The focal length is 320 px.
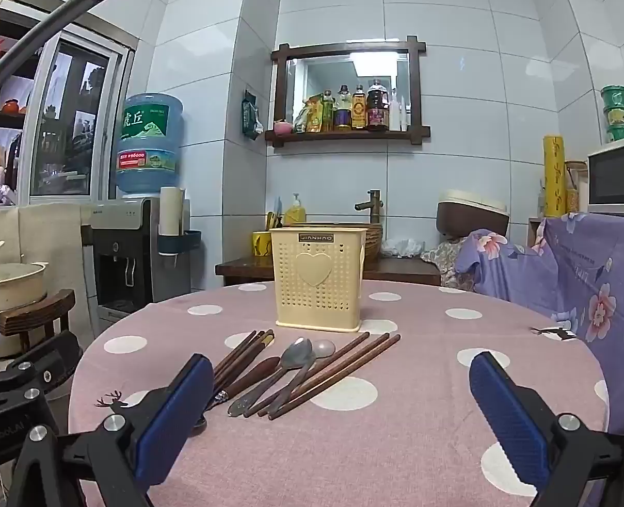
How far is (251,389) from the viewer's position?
0.303 m

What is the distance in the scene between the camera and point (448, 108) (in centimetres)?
128.2

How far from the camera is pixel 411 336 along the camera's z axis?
1.447ft

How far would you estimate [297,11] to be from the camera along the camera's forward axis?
4.617ft

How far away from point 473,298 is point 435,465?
0.535 meters

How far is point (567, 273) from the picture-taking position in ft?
2.699

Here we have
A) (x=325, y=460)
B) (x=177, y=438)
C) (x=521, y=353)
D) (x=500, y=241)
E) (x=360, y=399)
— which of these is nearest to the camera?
(x=177, y=438)

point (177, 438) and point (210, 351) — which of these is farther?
point (210, 351)

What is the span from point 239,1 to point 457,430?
5.335 feet

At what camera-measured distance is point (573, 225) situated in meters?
0.812

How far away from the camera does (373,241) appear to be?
3.717 ft

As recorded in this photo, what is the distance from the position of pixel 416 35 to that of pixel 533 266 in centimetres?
124.8

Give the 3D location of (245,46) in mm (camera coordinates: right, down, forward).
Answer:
(-319, -936, 1193)

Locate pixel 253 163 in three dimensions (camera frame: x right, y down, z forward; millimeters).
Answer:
(-274, -417, 1415)

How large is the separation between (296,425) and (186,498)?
0.117m

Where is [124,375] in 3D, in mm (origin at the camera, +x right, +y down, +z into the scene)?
(-224, 139, 304)

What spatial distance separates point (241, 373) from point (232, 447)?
131 millimetres

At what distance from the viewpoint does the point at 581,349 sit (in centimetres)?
31.5

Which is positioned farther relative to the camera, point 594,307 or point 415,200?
point 415,200

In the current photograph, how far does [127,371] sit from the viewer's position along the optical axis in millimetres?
318

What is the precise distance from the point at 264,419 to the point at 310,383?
72mm

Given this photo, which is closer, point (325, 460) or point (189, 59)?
point (325, 460)

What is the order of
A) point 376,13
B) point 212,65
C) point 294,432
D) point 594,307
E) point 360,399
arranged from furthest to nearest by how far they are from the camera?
1. point 376,13
2. point 212,65
3. point 594,307
4. point 360,399
5. point 294,432
